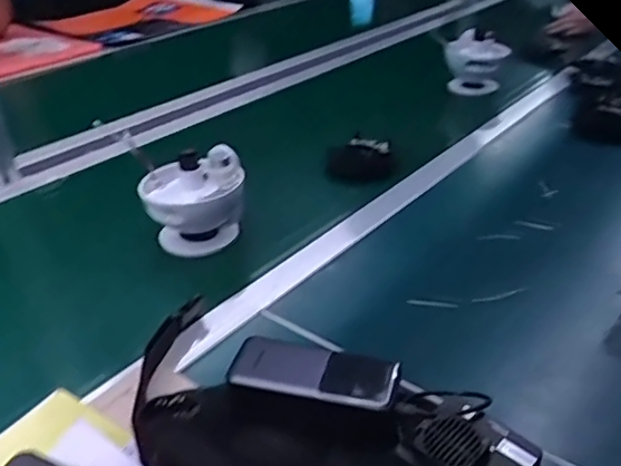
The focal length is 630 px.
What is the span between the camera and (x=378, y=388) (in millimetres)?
460

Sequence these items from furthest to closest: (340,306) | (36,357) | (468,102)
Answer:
(468,102)
(36,357)
(340,306)

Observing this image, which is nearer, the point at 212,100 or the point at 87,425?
the point at 87,425

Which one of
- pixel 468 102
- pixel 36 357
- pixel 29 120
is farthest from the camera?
pixel 29 120

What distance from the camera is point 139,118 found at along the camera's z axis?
60.29 inches

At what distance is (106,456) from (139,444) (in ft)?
0.079

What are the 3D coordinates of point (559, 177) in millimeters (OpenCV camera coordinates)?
(352, -78, 885)

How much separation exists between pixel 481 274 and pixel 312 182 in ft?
0.947

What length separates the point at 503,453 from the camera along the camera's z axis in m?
0.431

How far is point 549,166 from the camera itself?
0.918 m

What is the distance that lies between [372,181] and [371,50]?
79.9cm

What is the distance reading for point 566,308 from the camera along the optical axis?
76.6 cm

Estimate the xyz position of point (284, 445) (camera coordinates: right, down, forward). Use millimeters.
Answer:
(-18, 152, 448)

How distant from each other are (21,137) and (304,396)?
1.531m

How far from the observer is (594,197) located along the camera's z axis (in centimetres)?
86.3

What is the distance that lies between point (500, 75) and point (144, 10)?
1.130 m

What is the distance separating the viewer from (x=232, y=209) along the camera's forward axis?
0.732 meters

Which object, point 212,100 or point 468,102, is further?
point 212,100

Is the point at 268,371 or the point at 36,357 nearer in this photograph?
the point at 268,371

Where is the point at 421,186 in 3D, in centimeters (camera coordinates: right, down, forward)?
(16.6, -6.9, 93.4)

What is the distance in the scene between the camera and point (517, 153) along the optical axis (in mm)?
974

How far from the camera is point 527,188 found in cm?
88.9

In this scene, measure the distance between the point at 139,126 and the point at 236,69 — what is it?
94.5 centimetres
